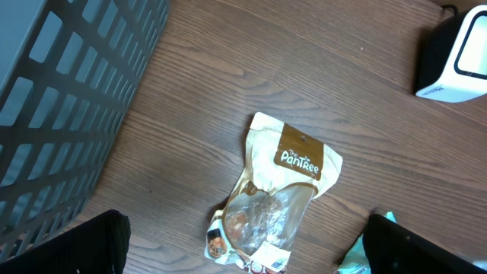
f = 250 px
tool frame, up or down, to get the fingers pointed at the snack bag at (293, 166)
down
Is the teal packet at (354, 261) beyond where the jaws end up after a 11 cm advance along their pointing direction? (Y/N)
Y
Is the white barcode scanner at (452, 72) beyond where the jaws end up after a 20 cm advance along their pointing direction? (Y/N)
Y
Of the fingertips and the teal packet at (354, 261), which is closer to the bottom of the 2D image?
the teal packet at (354, 261)
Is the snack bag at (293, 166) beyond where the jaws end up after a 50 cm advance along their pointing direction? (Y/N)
N
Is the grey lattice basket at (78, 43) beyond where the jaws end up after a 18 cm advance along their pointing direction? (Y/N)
N
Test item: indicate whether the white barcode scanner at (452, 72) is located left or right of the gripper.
right
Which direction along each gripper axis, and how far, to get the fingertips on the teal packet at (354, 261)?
right: 16.7 cm, down: 26.0 cm and forward: 18.1 cm
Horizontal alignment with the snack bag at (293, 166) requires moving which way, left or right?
right
